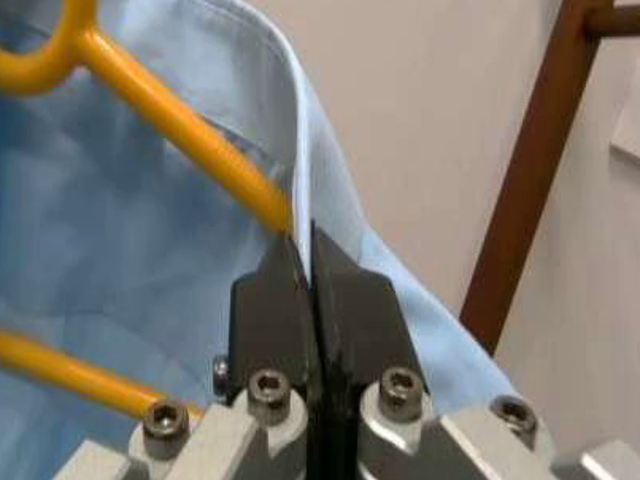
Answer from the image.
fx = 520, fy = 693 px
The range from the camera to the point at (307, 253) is 134 mm.
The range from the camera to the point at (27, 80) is 150 mm.
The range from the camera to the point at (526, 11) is 714 mm.
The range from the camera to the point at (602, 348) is 799 mm.
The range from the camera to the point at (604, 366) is 805 mm.
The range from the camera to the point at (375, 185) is 704 mm.
